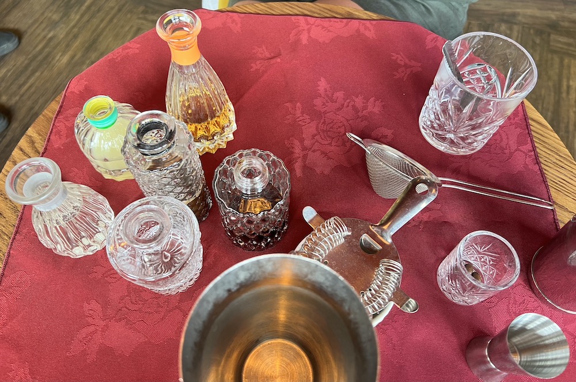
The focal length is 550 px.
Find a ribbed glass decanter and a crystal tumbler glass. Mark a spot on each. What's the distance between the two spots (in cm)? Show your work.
Ribbed glass decanter: pixel (195, 84), depth ≈ 41.7 cm
Crystal tumbler glass: pixel (476, 91), depth ≈ 43.8 cm
Offset across the image ≈ 22.1 cm
Depth offset = 43.8 − 41.7 = 2.1 cm
Total distance = √(offset across the image² + depth offset²) = √(22.1² + 2.1²) = 22.2 cm
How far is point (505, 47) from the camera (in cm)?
43.5
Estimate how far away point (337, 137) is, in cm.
45.1
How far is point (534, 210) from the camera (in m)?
0.42
